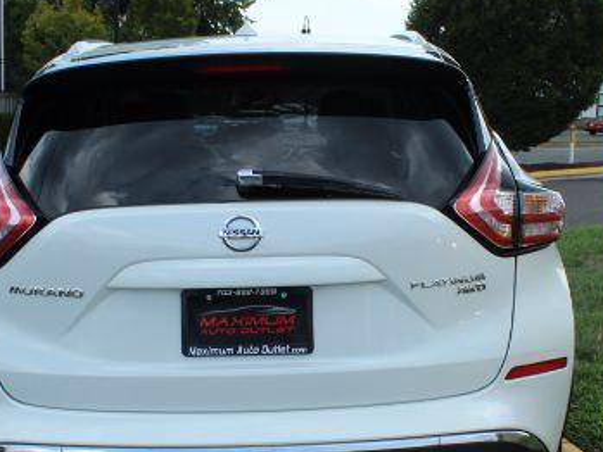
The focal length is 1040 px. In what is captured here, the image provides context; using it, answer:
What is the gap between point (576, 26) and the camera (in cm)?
2027

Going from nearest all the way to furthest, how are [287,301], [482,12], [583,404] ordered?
[287,301], [583,404], [482,12]

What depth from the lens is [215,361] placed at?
2743 millimetres

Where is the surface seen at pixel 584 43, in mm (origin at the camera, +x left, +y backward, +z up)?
(-5438, -20337, 3486)

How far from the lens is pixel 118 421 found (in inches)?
108

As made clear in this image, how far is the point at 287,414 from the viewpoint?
2.74m

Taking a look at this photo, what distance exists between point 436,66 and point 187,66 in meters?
0.74

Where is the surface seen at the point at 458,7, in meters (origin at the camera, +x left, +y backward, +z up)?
(-3.02, -20.39, 4.20)

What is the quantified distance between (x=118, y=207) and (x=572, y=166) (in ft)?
68.3

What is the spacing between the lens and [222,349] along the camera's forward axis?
9.05ft

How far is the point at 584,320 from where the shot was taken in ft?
20.1

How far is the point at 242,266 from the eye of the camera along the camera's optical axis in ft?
8.98

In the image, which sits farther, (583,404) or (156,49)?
(583,404)

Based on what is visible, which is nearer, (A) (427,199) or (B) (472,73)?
(A) (427,199)

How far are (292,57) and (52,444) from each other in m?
1.30

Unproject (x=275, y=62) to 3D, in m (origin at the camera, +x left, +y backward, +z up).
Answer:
(0.08, -3.08, 0.48)

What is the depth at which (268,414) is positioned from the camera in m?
2.74

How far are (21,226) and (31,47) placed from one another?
27767 mm

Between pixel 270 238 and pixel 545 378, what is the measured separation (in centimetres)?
90

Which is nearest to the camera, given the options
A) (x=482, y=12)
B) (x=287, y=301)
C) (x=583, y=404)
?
(x=287, y=301)

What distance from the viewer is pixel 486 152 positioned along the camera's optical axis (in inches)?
121

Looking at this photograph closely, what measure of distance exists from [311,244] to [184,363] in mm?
465
